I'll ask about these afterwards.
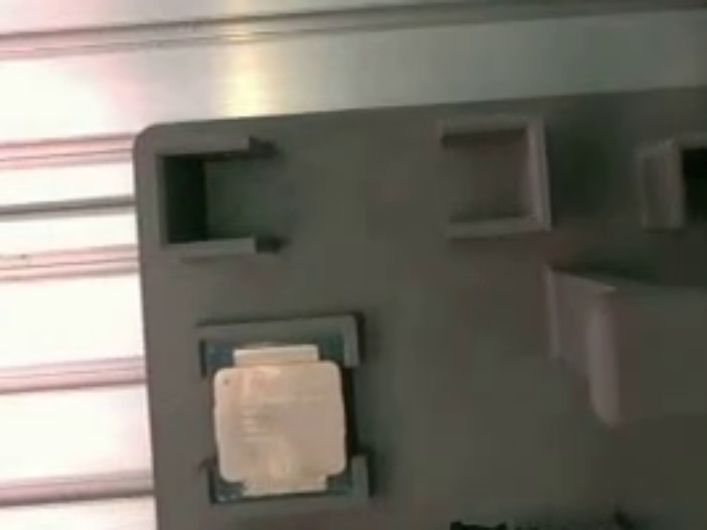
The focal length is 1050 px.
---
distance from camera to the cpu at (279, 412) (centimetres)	35.9
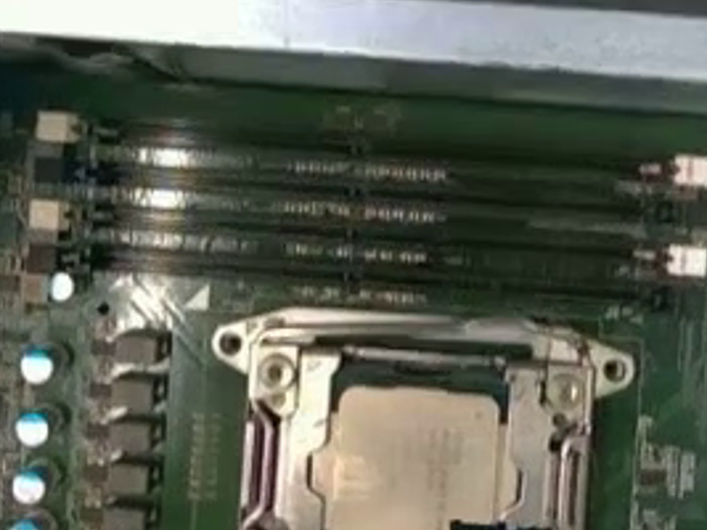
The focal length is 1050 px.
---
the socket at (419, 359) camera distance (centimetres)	25.6
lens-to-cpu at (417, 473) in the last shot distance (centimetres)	25.6
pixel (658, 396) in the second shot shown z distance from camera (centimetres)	25.8
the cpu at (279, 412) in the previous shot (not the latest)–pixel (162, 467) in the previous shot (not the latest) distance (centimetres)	4.9
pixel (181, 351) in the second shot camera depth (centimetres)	26.7
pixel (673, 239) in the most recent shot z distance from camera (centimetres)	24.1
